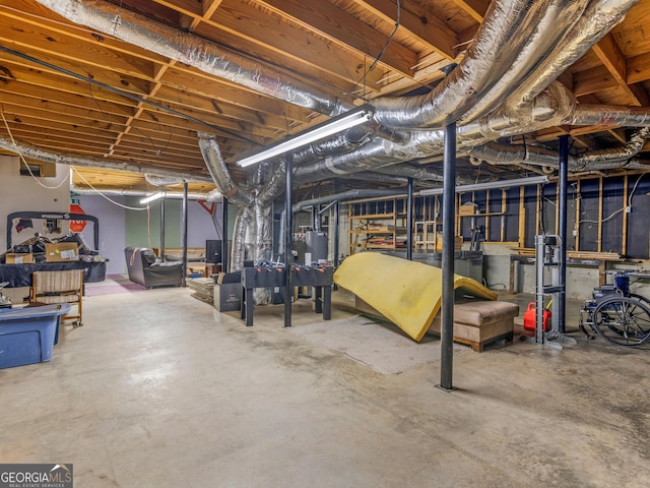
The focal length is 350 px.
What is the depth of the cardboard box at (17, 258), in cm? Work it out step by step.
Endpoints: (4, 258), (33, 258)
True size ≈ 34.9 cm
Size in the image = 33 − 4 = 29 px
Depth = focal length × true size / size in the image = 350 × 34.9 / 29 = 421.2 cm
